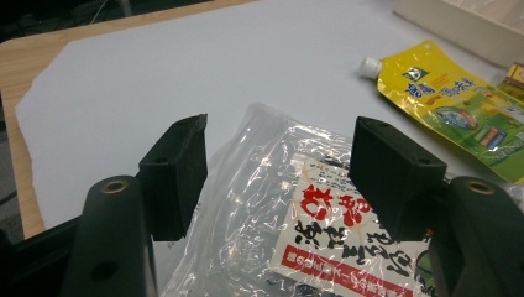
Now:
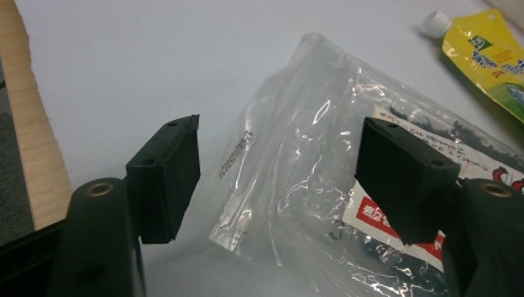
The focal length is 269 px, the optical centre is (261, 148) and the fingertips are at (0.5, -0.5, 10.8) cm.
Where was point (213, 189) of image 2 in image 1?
[165, 259]
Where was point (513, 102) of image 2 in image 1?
[445, 125]
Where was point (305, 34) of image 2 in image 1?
[250, 105]
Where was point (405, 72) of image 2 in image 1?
[344, 116]
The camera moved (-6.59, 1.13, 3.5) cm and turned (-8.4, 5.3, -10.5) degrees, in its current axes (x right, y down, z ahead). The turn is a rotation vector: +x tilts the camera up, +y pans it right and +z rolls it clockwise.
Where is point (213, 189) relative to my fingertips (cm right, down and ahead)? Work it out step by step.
Same point in image 1: (165, 259)
Lens distortion: small
Without the rotation = (165, 259) rotated by (8.4, -5.3, 10.5) degrees = (126, 198)
Shift in x = 126 - 213 = -87 px
Pixels from centre = 126 - 261 = -135 px
Depth = (focal length · move right - pixels from centre · move ahead) / shift = (269 · (-6.59) - (-135) · 3.5) / (-87) = (-1772.71 - (-472.5)) / (-87) = -1300.21 / (-87) = 14.9 cm
Right of the camera = (x - centre x) · depth / focal length = (213 - 261) · 14.9 / 269 = -2.7 cm
Down from the camera = (y - centre y) · depth / focal length = (189 - 148) · 14.9 / 269 = 2.3 cm
From the fingertips = (right, down, depth) - fingertips = (-2.7, 2.3, 14.9) - (0.5, -0.5, 10.8) = (-3.2, 2.8, 4.1) cm
If I closed now, would that point be between the fingertips? no
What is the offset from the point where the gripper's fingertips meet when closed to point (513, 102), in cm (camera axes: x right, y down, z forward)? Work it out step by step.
Same point in image 1: (445, 125)
Lens distortion: small
Without the rotation = (445, 125) rotated by (8.4, -5.3, 10.5) degrees = (417, 118)
Shift in x = 417 - 513 = -96 px
Pixels from centre = 417 - 261 = 156 px
Depth = (focal length · move right - pixels from centre · move ahead) / shift = (269 · (-6.59) - 156 · 3.5) / (-96) = (-1772.71 - 546) / (-96) = -2318.71 / (-96) = 24.2 cm
Right of the camera = (x - centre x) · depth / focal length = (513 - 261) · 24.2 / 269 = 22.7 cm
Down from the camera = (y - centre y) · depth / focal length = (102 - 148) · 24.2 / 269 = -4.1 cm
From the fingertips = (right, down, depth) - fingertips = (22.7, -4.1, 24.2) - (0.5, -0.5, 10.8) = (22.2, -3.6, 13.4) cm
If I closed now, would that point be between the fingertips? no
